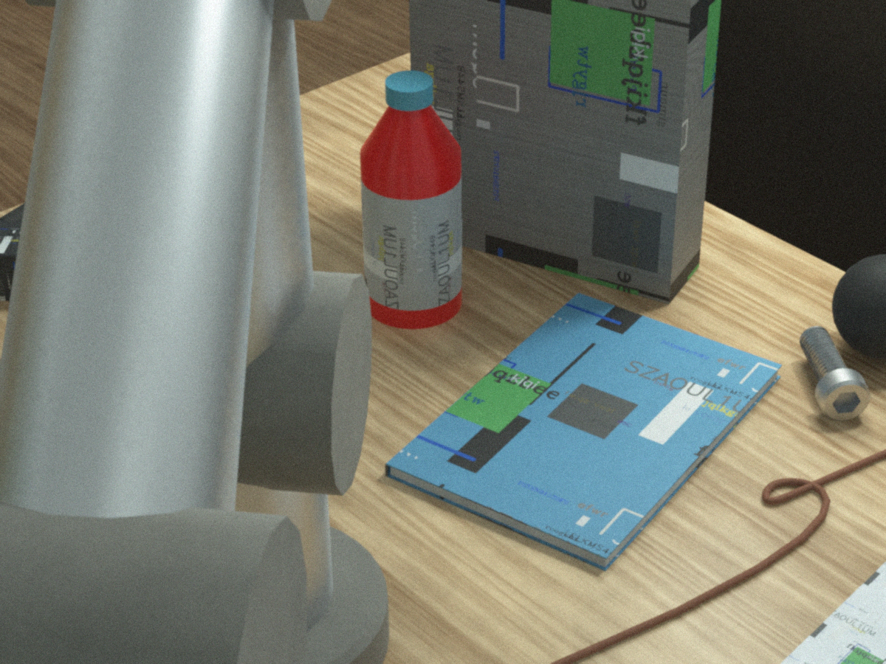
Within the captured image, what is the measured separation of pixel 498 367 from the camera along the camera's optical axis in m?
1.160

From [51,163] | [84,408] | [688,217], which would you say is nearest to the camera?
[84,408]

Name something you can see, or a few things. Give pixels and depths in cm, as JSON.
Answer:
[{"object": "book", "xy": [586, 429], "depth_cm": 110.7}, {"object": "bolt", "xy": [833, 377], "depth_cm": 111.5}]

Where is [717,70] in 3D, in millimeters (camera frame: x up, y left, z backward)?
(225, -236, -1583)

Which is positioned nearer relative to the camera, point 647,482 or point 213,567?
point 213,567

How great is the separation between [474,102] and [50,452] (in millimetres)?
716

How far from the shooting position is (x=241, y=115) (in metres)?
0.638

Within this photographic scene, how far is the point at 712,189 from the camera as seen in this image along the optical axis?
1.645 metres

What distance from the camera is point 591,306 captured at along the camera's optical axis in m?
1.216

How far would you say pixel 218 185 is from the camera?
2.019 ft

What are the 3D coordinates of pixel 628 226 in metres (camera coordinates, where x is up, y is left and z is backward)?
(0.070, -0.123, -1.217)

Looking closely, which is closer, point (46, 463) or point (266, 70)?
point (46, 463)

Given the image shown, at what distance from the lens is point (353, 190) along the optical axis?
136.4 centimetres

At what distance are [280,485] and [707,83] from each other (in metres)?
0.467

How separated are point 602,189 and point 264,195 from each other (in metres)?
0.476

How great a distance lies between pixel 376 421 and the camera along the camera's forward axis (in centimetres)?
113.1

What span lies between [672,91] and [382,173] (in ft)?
0.618

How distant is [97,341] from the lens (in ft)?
1.868
